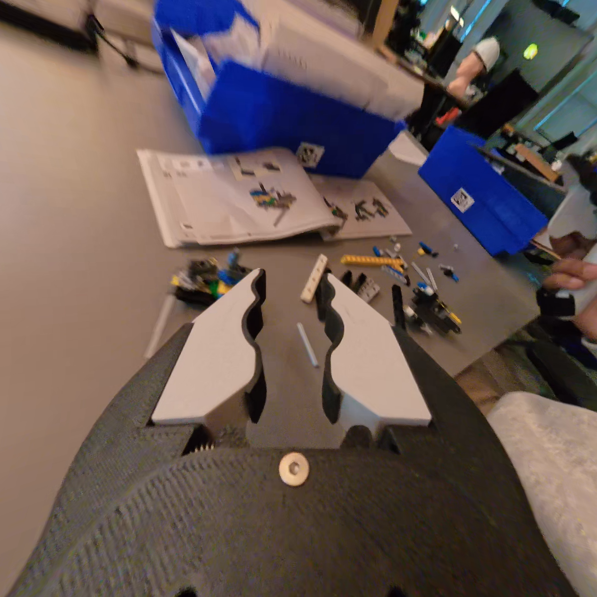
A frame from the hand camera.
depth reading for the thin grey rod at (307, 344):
215 millimeters
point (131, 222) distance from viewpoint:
210 millimeters
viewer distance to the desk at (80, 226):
190 millimeters
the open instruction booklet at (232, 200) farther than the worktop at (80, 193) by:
62 millimeters
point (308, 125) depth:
301 millimeters
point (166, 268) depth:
202 millimeters
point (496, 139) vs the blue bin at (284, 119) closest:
The blue bin at (284, 119)
